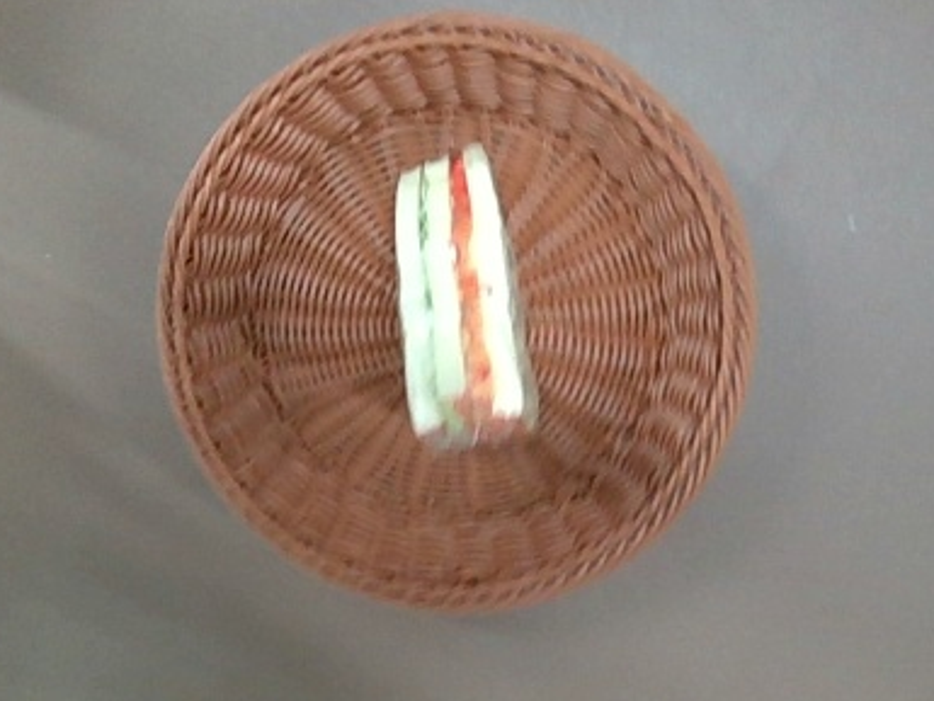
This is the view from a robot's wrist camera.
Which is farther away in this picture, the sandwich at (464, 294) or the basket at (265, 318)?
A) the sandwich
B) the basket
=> B
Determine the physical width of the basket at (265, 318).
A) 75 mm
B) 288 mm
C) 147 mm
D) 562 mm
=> B
